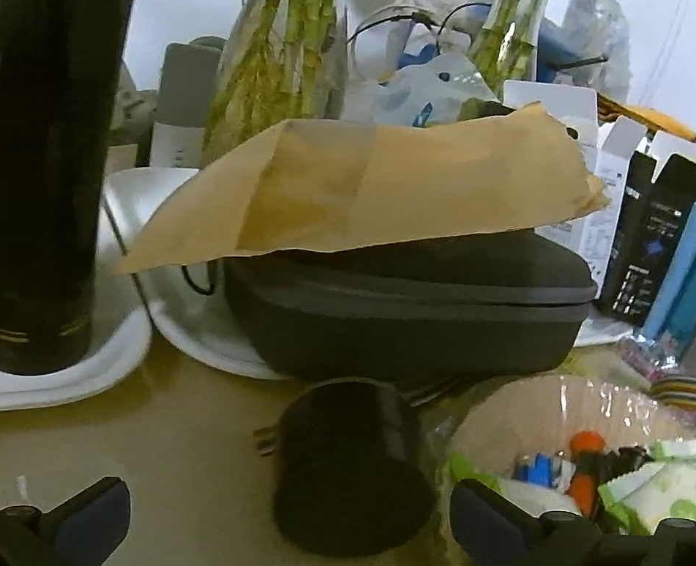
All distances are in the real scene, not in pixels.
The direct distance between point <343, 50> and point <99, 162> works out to 257 mm.
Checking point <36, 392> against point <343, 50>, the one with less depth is point <36, 392>.
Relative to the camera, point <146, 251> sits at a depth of 225 mm.
